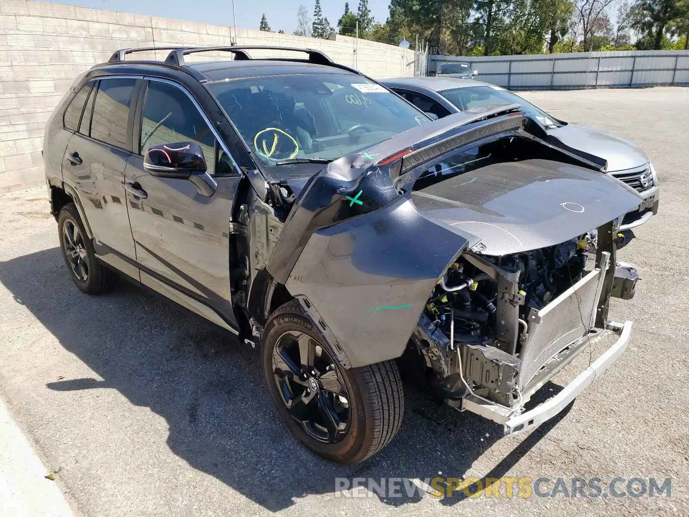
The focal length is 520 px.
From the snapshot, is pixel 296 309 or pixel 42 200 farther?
pixel 42 200

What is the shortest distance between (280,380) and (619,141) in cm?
577

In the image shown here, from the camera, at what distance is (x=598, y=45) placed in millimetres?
50594

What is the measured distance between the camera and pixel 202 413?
318 centimetres

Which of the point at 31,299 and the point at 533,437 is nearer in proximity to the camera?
the point at 533,437

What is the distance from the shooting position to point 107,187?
12.6 ft

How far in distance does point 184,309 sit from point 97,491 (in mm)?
1276

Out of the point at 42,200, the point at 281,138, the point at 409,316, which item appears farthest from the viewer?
the point at 42,200

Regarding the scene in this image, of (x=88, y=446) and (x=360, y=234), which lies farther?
(x=88, y=446)

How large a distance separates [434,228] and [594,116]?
1779 centimetres

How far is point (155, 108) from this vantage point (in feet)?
11.6

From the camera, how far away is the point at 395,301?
211 cm

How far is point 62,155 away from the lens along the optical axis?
450 centimetres

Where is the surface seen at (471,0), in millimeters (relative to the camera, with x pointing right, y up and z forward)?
(11509, 23348, 47000)

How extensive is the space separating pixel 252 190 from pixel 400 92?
5.04m

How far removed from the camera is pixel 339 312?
230 cm

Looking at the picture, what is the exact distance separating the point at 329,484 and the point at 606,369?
1.56 meters

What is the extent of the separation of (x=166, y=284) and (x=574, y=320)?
259 centimetres

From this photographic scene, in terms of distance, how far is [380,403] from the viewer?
2381mm

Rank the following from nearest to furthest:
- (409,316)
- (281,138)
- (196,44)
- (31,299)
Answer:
(409,316) < (281,138) < (31,299) < (196,44)

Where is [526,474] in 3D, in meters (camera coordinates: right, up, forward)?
(0.92, -1.09, 2.63)

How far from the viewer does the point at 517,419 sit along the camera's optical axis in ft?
7.28

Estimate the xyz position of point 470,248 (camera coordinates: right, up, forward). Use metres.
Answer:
(0.51, 0.04, 2.09)
